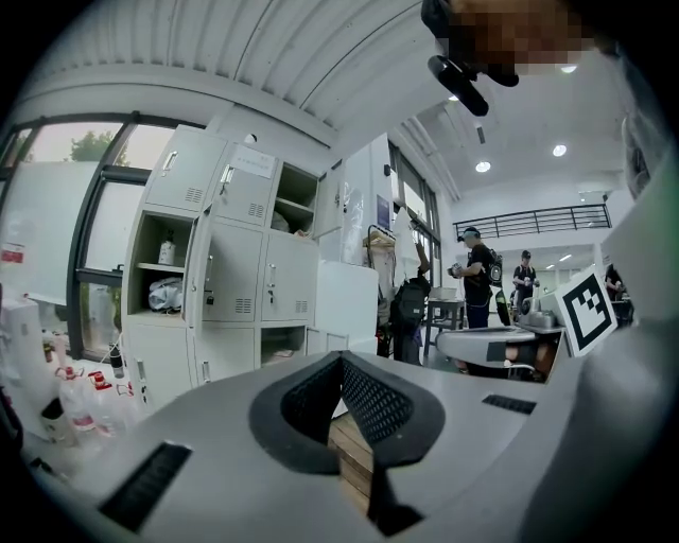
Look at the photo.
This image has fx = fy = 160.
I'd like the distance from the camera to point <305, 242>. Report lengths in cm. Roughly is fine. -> 86 cm
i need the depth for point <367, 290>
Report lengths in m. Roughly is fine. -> 1.09 m
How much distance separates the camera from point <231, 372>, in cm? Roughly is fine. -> 58 cm
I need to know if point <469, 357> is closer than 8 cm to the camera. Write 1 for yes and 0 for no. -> 0
